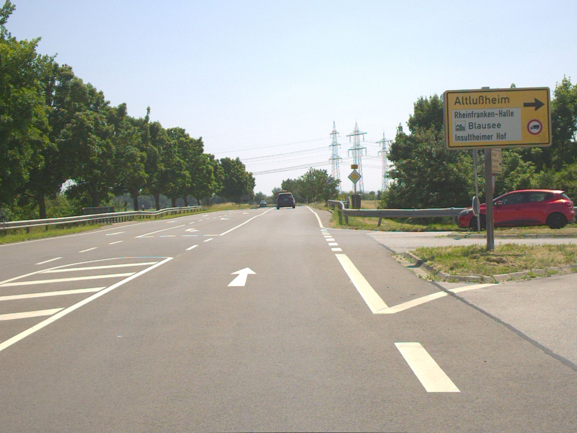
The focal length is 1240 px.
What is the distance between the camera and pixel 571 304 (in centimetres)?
1673

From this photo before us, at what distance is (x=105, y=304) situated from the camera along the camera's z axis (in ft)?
55.7

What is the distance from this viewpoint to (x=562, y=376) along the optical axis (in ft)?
33.6

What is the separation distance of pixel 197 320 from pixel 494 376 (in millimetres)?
5285

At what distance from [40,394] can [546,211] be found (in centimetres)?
3439

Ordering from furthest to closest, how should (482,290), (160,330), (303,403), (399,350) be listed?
(482,290)
(160,330)
(399,350)
(303,403)

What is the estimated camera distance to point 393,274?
74.2 feet

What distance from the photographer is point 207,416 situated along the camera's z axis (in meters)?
8.46

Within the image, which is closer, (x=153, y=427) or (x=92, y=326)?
(x=153, y=427)

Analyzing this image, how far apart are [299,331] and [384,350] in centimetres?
189

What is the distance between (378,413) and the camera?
861 centimetres

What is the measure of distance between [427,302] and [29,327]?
572cm

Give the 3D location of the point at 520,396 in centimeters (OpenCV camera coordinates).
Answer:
(176, 135, 936)

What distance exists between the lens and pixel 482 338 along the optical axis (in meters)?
12.9

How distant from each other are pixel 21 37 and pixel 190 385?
3950 cm

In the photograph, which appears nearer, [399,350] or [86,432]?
[86,432]

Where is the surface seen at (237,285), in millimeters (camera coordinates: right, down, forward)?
(-816, 1099, 19963)

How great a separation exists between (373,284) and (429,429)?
12073 mm

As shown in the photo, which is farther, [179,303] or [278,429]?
[179,303]

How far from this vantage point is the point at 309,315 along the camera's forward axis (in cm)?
1526

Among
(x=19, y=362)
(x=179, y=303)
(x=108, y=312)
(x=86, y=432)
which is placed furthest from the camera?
(x=179, y=303)

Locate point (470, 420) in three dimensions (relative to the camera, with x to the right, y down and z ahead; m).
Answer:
(1.24, 1.38, 8.40)

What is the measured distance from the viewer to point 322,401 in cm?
906
